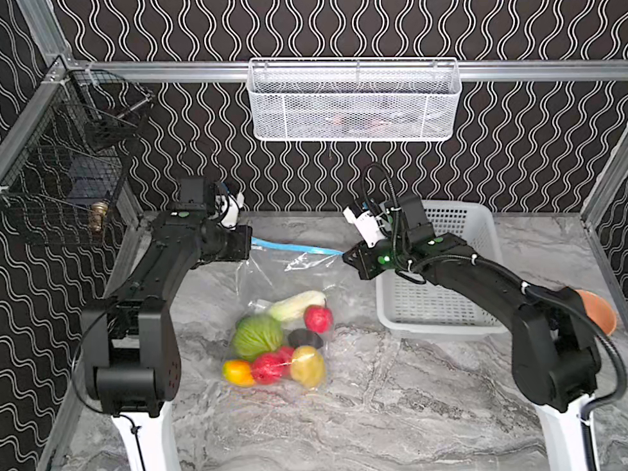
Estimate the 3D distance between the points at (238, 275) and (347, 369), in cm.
28.9
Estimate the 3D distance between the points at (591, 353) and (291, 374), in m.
0.497
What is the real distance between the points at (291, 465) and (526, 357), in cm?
47.6
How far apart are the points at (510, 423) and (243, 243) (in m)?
0.597
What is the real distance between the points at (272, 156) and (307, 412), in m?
0.598
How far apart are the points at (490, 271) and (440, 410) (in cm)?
36.3
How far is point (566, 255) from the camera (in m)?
1.158
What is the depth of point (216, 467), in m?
0.848
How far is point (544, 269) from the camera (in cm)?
112.2
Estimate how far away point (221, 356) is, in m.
1.004
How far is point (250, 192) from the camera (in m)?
1.220
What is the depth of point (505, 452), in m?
0.866
